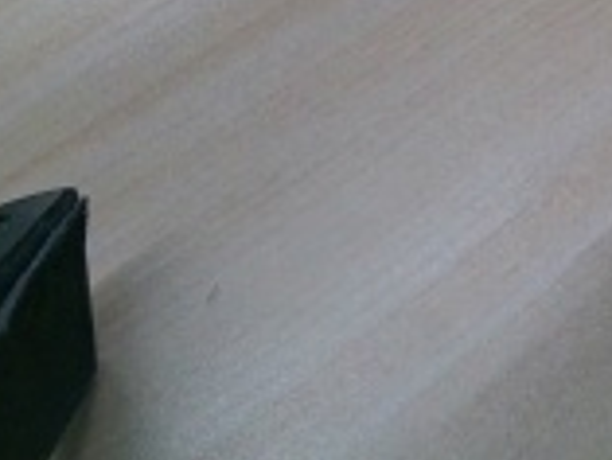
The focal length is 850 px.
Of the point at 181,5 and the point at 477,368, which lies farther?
the point at 181,5

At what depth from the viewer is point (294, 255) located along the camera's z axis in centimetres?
11.9

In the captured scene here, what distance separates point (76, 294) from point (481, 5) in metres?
0.083

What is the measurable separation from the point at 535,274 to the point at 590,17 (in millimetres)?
46

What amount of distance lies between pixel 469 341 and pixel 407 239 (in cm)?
1.7

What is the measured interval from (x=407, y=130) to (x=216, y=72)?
0.102 ft

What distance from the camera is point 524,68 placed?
131 mm

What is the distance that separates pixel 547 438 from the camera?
11.0 centimetres

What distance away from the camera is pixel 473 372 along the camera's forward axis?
0.370 feet

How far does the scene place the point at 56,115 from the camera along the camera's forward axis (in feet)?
0.420

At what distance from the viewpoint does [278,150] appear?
0.125 meters

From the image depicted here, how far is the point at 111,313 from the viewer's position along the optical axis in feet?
0.382

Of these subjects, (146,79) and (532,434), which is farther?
(146,79)

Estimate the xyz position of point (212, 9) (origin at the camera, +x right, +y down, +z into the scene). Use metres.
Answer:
(-0.015, -0.036, 0.136)

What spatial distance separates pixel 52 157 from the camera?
12.5 centimetres

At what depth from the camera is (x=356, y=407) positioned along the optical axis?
111 mm

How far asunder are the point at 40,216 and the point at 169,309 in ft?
0.119

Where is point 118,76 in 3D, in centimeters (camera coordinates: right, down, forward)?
(-2.9, -2.4, 13.1)

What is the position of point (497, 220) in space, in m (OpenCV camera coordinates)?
(0.027, -0.002, 0.121)
